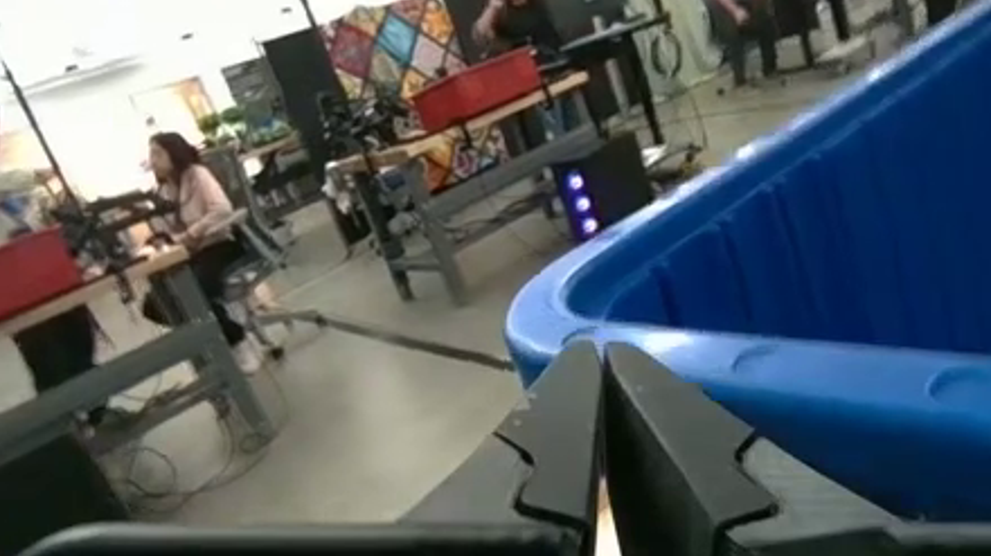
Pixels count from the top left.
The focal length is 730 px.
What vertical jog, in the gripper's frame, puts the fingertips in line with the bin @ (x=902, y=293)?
down by 2.6 inches
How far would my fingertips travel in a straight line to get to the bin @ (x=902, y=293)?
9.7 inches
